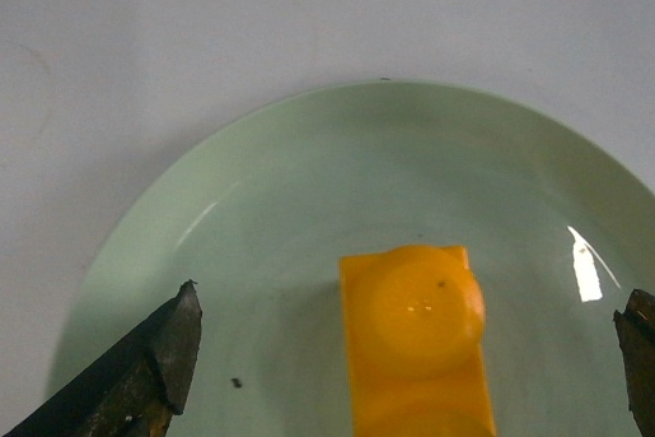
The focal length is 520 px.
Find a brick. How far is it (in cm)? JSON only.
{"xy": [420, 382], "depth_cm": 10.0}
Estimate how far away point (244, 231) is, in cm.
15.7
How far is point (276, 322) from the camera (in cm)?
14.9
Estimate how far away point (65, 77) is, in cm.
18.5
